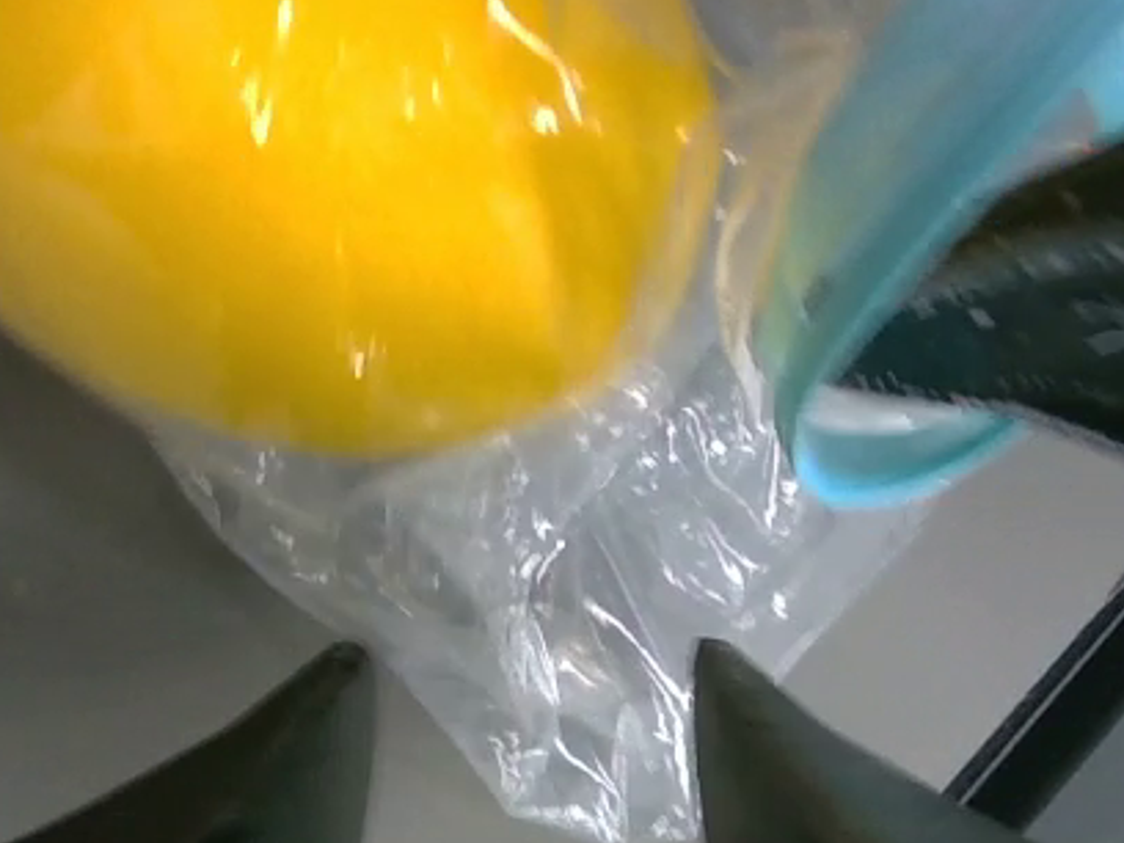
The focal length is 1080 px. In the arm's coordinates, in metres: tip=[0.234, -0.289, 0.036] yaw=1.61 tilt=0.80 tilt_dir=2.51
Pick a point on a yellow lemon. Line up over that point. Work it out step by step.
Yellow lemon: pixel (304, 155)
Spot straight below the gripper: (448, 617)
Gap right in the picture ~ -0.040 m
Gap up in the picture ~ 0.065 m
Picture right, in the arm's axes = (cos(yaw), sin(yaw)) = (cos(1.61), sin(1.61)) = (-0.039, 0.999)
Picture up, in the arm's axes = (-sin(yaw), cos(yaw)) = (-0.999, -0.039)
Move = gap right * picture right + gap up * picture up = -0.040 * (-0.039, 0.999) + 0.065 * (-0.999, -0.039) = (-0.063, -0.042) m
New position = tip + move = (0.234, -0.289) + (-0.063, -0.042) = (0.171, -0.331) m
Length of the move = sqrt((-0.063)**2 + (-0.042)**2) = 0.076 m
Lined up before moving (within 0.02 m)? 0.076 >= 0.02, so no
